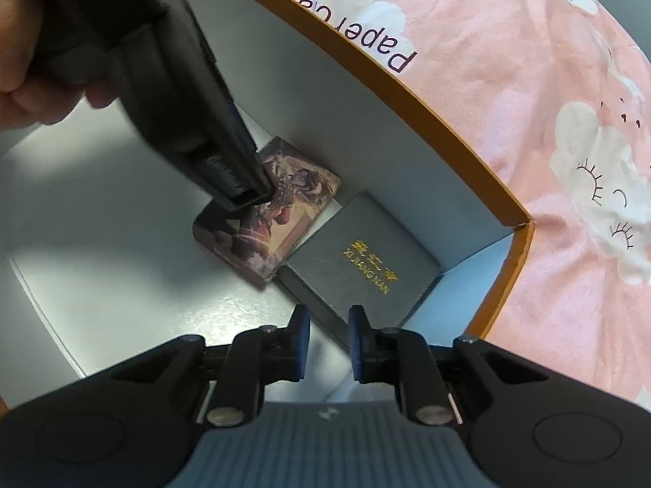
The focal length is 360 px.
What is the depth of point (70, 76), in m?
0.093
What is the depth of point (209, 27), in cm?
22.1
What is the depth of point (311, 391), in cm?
20.2
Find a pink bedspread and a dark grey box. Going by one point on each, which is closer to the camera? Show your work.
Pink bedspread: at (504, 43), depth ≈ 24.8 cm
Dark grey box: at (361, 257), depth ≈ 21.0 cm
Compare the depths: 21.0 < 24.8
Closer: dark grey box
